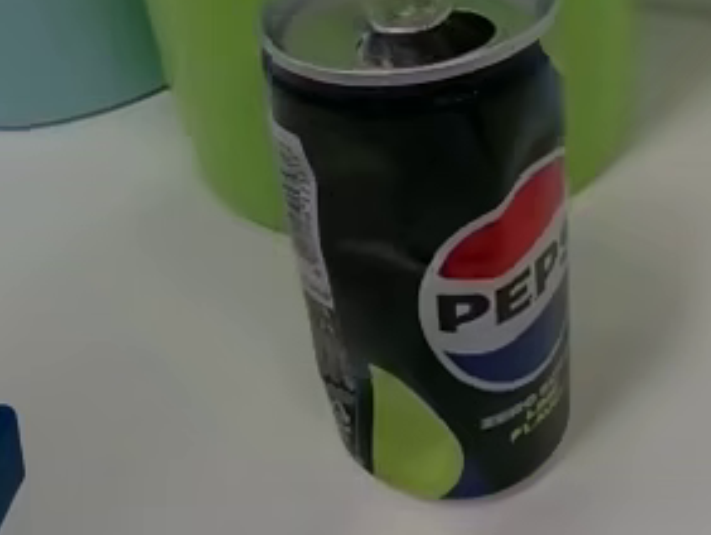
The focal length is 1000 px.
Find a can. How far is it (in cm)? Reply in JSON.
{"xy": [419, 140], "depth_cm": 15.5}
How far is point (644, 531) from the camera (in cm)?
19.4
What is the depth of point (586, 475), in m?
0.21
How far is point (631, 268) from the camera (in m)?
0.26
